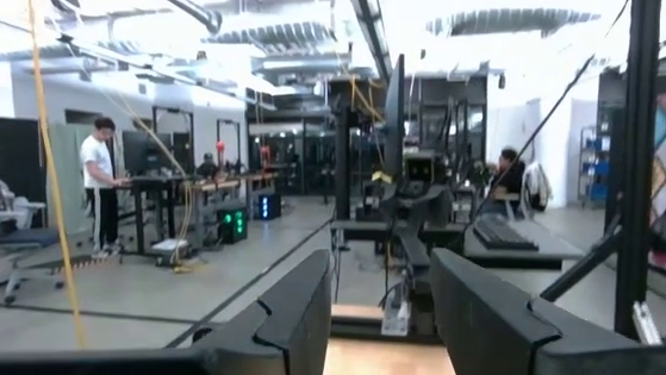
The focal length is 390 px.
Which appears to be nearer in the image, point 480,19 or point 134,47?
point 480,19

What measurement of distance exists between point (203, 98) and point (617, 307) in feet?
19.739

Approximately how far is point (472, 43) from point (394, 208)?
5133 millimetres

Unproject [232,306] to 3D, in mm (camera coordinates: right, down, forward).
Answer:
(-815, 973, 3142)

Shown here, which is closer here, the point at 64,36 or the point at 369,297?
the point at 369,297

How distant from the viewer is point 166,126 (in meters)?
5.555

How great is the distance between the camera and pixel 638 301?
2.130ft

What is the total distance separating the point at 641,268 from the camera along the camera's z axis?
64.6cm

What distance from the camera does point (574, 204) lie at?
5557mm

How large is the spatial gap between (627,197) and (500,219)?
97.3cm

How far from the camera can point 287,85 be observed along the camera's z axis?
19.811ft

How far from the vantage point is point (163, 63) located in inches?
218.01

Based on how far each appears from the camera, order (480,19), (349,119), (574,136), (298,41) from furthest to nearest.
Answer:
(574,136) → (298,41) → (480,19) → (349,119)

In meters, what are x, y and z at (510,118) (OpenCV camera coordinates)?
(2.521, -0.980, 5.400)

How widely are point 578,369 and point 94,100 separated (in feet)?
22.188

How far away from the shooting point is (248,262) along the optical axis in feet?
14.246

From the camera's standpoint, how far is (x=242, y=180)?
18.817 feet

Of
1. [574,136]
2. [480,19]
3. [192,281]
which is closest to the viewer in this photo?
[192,281]

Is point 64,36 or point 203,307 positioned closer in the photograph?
point 203,307

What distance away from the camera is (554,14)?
413.8 centimetres

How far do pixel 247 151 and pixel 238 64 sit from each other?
1.283m

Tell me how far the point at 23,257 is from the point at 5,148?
1111 millimetres

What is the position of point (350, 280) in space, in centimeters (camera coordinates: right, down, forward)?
(17.2, 88.4, 364.8)
